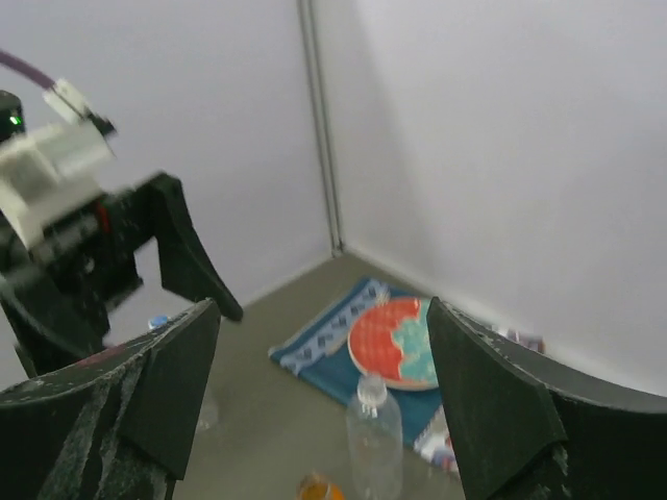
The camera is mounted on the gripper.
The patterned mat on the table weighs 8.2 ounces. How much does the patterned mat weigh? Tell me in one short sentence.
The patterned mat weighs 8.2 ounces.
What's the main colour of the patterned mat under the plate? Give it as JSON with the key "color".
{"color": "blue"}
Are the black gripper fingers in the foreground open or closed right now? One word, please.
Open
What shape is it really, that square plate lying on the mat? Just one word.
Round
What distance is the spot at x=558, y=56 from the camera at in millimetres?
532
